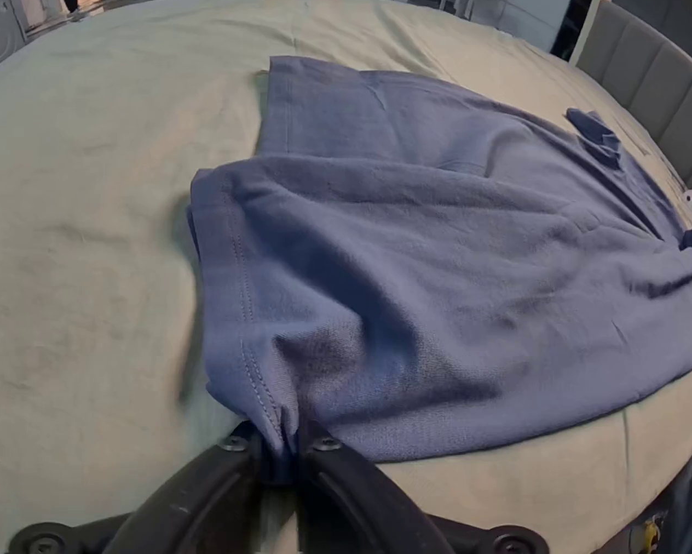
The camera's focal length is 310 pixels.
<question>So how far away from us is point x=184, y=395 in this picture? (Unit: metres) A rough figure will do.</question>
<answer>I'd say 0.11 m.</answer>
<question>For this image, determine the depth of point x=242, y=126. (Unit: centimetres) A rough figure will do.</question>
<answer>Somewhere near 20 cm.</answer>
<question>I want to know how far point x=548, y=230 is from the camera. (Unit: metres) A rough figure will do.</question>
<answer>Roughly 0.20 m.</answer>
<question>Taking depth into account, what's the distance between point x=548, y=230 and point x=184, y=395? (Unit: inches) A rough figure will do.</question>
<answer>Best guess: 10 in.</answer>
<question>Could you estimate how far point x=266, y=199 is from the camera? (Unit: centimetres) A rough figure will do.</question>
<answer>About 15 cm from the camera.</answer>
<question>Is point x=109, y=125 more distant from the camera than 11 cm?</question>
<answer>yes</answer>
